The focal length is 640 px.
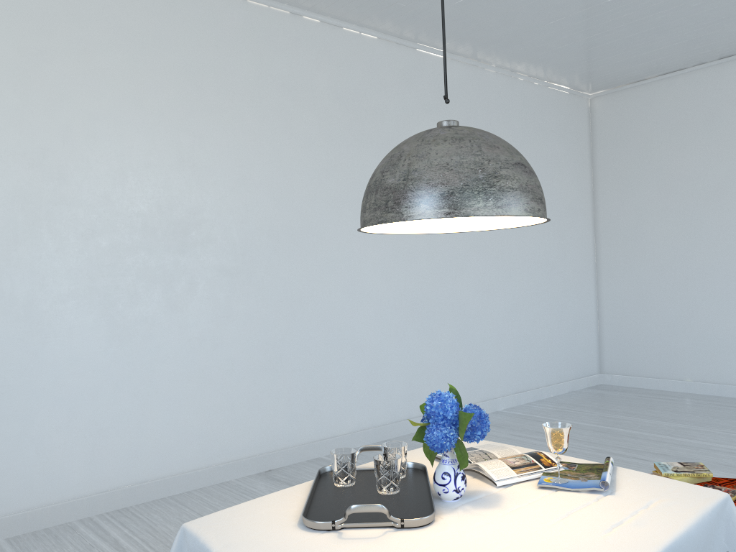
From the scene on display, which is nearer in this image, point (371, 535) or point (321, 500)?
point (371, 535)

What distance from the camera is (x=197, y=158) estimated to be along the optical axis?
462 centimetres

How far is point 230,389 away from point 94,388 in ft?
3.21

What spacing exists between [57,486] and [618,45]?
245 inches

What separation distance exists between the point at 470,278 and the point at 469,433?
15.2ft

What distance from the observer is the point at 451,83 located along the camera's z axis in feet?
21.1

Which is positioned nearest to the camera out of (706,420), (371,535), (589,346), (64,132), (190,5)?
(371,535)

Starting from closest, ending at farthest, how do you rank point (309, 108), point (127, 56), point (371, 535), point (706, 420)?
1. point (371, 535)
2. point (127, 56)
3. point (309, 108)
4. point (706, 420)

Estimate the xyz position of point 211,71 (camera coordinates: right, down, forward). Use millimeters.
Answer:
(-1155, -1596, 4707)

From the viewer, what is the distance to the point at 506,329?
272 inches

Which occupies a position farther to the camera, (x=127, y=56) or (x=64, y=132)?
(x=127, y=56)

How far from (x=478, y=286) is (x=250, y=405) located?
2.85 metres

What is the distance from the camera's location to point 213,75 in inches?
185

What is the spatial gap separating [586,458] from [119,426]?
3.41 m

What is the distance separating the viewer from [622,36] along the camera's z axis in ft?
20.0

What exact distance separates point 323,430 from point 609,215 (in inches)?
188

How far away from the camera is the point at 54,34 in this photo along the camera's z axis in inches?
158

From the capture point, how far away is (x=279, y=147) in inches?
200

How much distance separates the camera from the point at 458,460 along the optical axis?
1999 mm

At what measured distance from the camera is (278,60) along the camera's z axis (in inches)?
200

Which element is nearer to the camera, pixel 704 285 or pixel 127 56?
pixel 127 56

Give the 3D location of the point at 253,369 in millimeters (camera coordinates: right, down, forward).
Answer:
(-878, 624, 4882)

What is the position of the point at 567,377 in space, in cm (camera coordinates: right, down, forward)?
(240, 108, 766)
